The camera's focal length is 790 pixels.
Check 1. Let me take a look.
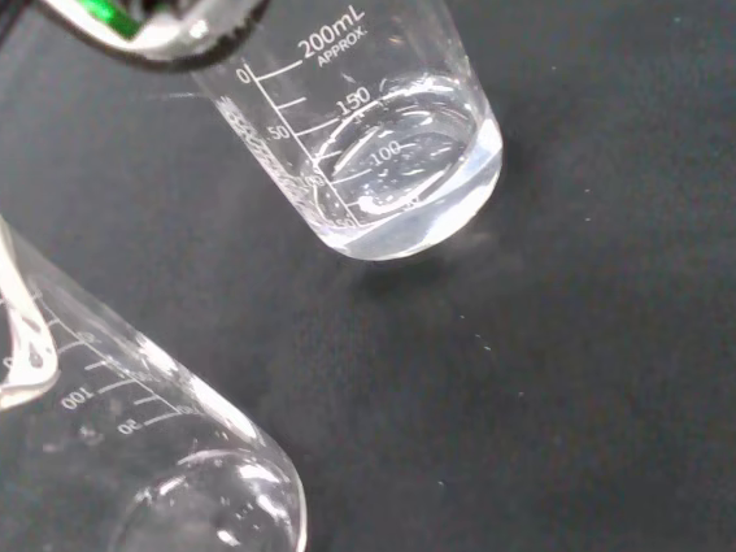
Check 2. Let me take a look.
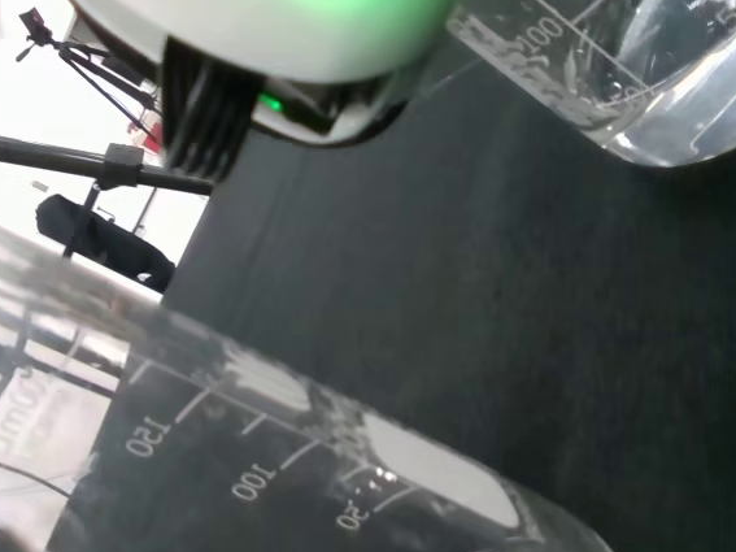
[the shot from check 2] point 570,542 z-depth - 0.095 meters
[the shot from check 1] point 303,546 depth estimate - 0.186 meters
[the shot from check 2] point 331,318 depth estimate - 0.256 meters
